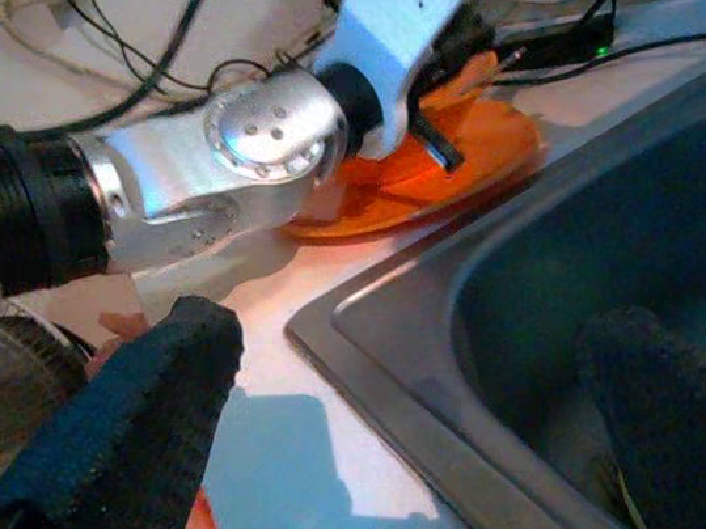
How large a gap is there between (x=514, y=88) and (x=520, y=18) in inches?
6.23

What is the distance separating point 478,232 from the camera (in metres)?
0.30

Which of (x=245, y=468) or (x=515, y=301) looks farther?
(x=515, y=301)

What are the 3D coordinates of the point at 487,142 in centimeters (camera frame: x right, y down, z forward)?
(10.3, -9.4, 40.0)

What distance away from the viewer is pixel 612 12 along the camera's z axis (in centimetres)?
50.5

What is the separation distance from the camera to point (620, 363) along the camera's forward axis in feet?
0.28

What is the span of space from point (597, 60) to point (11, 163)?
19.04 inches

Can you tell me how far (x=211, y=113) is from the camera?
230mm

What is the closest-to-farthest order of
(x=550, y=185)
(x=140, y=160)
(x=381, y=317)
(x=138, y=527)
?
(x=138, y=527)
(x=140, y=160)
(x=381, y=317)
(x=550, y=185)

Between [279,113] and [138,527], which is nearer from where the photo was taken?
[138,527]

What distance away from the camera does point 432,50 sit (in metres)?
0.24

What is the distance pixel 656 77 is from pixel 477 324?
0.30 metres

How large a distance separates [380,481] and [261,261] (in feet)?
0.75

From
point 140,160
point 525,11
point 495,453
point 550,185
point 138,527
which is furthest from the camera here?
point 525,11

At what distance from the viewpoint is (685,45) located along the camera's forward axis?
45.7cm

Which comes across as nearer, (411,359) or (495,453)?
(495,453)

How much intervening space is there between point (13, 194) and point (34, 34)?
663 millimetres

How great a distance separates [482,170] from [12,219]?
0.28 meters

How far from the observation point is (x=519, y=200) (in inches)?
12.60

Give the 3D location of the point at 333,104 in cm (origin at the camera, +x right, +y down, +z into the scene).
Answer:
(-0.9, -7.4, 24.5)

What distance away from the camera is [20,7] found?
684mm

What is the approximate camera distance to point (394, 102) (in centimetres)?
25.5

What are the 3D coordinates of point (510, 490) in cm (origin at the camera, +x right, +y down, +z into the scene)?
(4.9, 7.0, 15.9)
